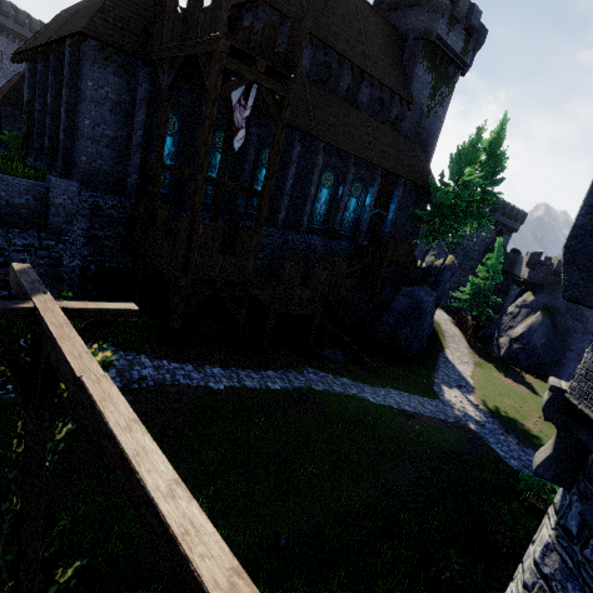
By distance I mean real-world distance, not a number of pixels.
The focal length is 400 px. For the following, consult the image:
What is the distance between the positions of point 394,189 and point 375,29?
12.2 meters

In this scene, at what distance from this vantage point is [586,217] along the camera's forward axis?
4.96 meters

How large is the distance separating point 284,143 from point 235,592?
83.0 ft

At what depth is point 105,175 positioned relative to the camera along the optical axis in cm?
1991

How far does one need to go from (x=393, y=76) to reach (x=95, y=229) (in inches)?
1017

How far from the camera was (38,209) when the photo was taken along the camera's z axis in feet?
59.1

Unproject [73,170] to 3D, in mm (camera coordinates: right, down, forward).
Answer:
(-10285, -5723, 20318)

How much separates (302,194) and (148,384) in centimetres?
1719

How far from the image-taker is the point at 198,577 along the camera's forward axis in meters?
2.22

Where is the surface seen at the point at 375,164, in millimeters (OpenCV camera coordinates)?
(5881, -9385, 29519)

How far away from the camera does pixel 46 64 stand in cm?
2336

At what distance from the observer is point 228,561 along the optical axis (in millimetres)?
2343

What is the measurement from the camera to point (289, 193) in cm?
2590

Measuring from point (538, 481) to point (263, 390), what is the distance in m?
13.1

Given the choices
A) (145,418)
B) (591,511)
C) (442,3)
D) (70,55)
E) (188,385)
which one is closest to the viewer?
(591,511)

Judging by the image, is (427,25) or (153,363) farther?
(427,25)

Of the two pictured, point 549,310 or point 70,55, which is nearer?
point 70,55

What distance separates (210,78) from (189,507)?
1489 cm

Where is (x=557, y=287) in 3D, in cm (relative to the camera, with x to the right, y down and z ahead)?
(2808, -93, 4092)

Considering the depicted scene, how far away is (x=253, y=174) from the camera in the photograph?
2438 cm

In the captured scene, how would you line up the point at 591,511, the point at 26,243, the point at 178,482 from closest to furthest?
the point at 178,482 → the point at 591,511 → the point at 26,243

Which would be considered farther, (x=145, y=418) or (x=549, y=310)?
(x=549, y=310)

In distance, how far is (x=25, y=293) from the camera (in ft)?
19.7
